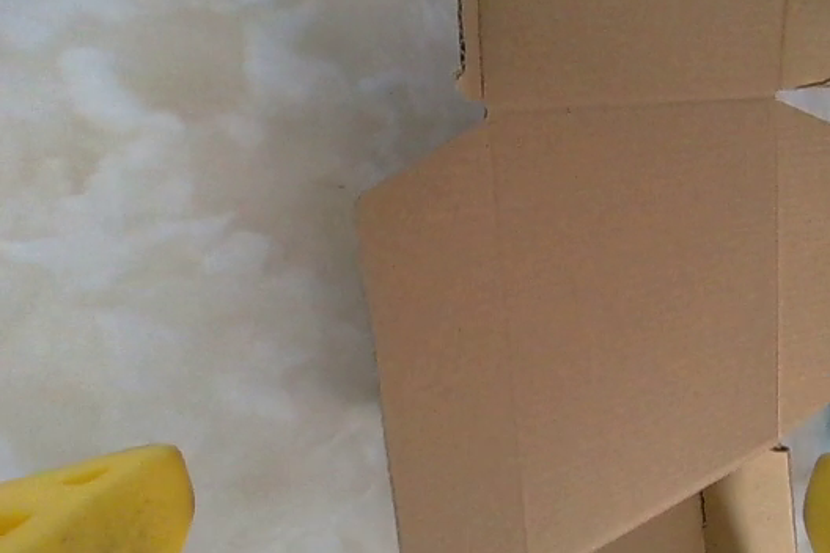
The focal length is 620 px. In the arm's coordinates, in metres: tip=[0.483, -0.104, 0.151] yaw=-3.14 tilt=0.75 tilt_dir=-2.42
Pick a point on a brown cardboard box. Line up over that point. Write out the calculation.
Brown cardboard box: at (613, 275)
Spot straight below the gripper: (263, 363)
Offset right in the image: about 0.095 m
Offset up in the image: about 0.029 m
Image right, in the arm's axes = (cos(yaw), sin(yaw)) = (cos(-3.14), sin(-3.14)) = (-1.000, -0.002)
Image up, in the arm's axes = (-sin(yaw), cos(yaw)) = (0.002, -1.000)
Move = offset right * image right + offset up * image up = 0.095 * (-1.000, -0.002) + 0.029 * (0.002, -1.000) = (-0.095, -0.029) m
Goal = tip + move = (0.483, -0.104) + (-0.095, -0.029) = (0.388, -0.133) m
Distance to move = sqrt((-0.095)^2 + (-0.029)^2) = 0.099 m
Lined up already (within 0.02 m)? 0.099 >= 0.02, so no
